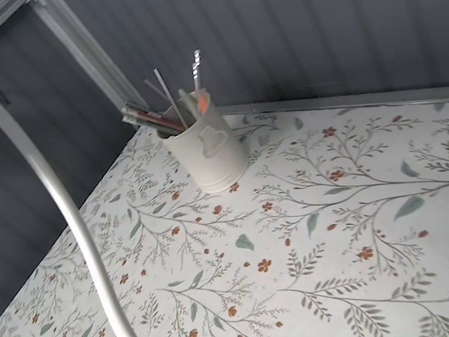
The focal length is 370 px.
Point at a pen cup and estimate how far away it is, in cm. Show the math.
Position in the image: (208, 149)
Endpoints: (181, 164), (227, 126)
Apparent size = √((227 - 181)² + (164 - 126)²) = 60 px
True size ≈ 8.2 cm
Distance from the camera = focal length · true size / apparent size = 370 · 8.2 / 60 = 50.6 cm
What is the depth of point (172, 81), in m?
0.80
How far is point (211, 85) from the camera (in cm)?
72.7
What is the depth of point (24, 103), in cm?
80.6
